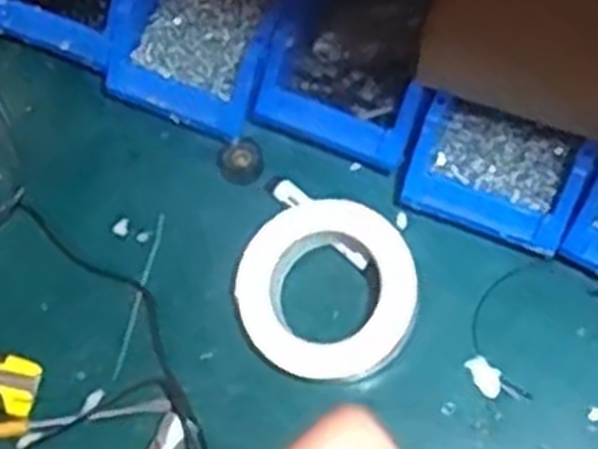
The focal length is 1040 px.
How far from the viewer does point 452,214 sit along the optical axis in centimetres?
73.5

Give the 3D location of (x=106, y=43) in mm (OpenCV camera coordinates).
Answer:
(-145, -136, 780)

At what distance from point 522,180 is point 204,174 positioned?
0.758 ft

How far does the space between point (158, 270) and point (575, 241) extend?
29.4 centimetres

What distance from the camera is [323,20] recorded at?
2.596 ft

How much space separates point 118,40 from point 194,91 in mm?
70

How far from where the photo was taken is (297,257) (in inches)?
28.43

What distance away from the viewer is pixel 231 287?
28.43 inches

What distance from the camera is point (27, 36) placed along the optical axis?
0.802m

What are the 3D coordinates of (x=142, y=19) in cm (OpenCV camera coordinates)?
(-11.7, -15.4, 77.4)

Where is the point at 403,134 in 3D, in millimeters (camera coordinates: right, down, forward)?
(73, -63, 728)

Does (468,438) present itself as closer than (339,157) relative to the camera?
Yes

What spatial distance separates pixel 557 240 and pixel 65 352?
1.146 ft

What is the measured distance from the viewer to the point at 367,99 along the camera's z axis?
30.73 inches

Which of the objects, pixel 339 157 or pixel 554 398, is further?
pixel 339 157

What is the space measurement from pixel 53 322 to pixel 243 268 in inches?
5.68

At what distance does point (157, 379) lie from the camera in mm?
719

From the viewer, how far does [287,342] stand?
0.715m

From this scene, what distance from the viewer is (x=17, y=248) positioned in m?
0.760

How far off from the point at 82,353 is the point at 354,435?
1.372 feet
